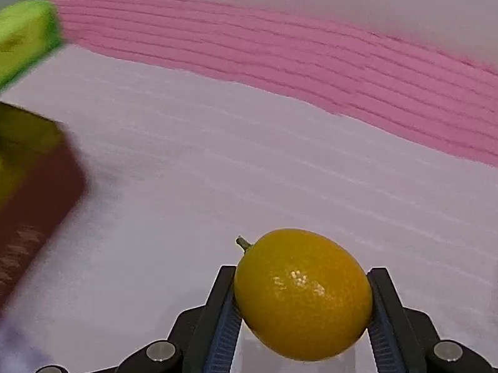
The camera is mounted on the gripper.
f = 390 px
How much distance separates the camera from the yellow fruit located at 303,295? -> 9.5 centimeters
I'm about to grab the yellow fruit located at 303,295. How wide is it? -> 3.8 centimeters
